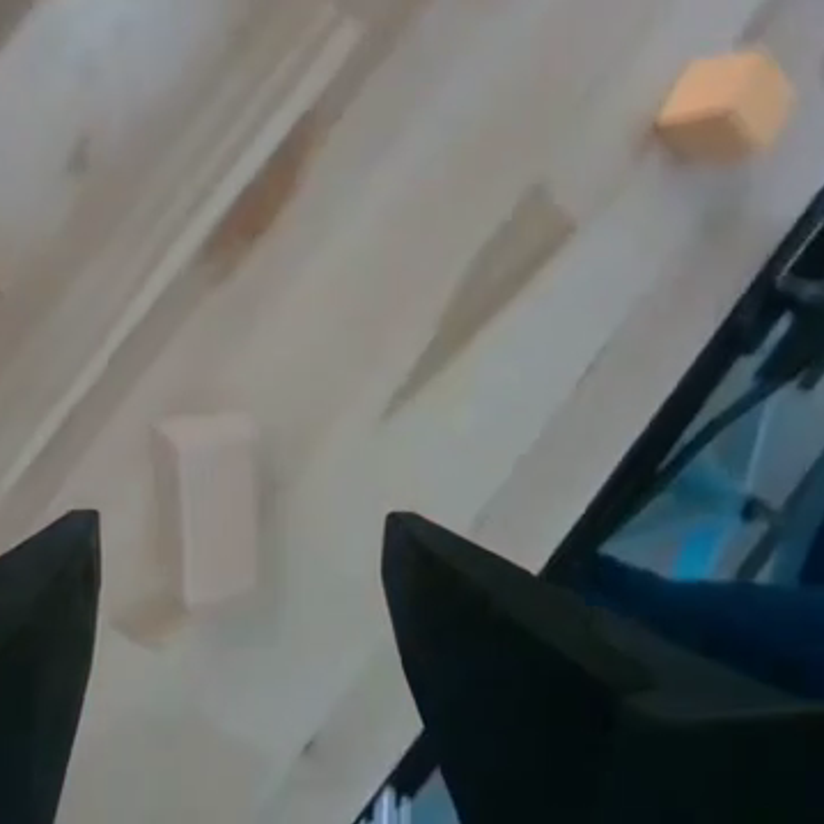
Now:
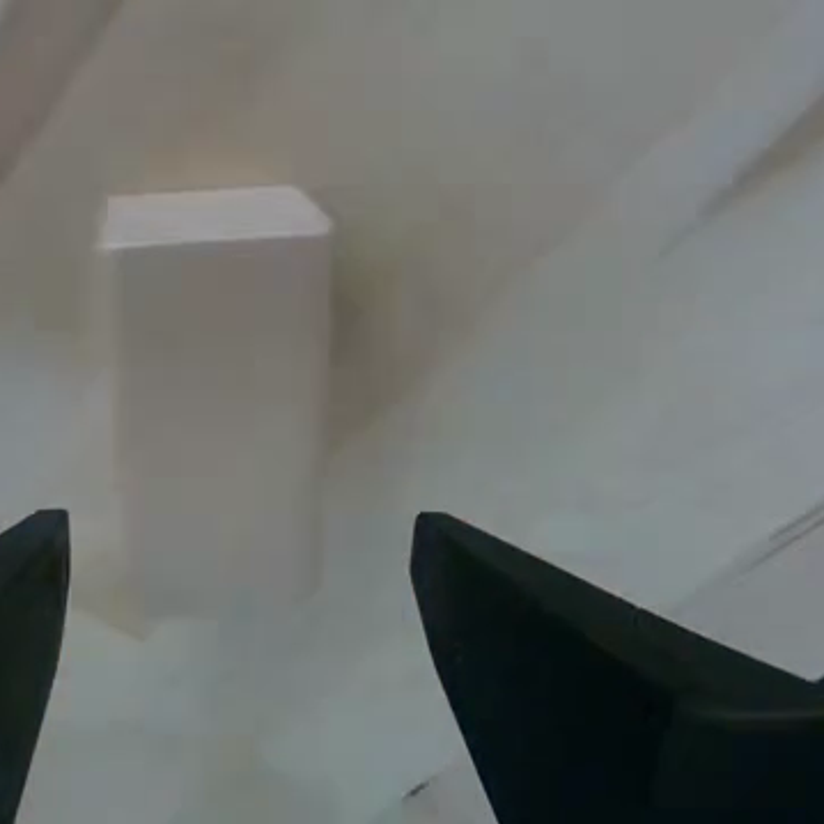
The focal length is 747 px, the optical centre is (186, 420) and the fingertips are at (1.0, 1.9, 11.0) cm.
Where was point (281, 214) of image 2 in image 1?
[243, 426]
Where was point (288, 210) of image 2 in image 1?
[244, 424]
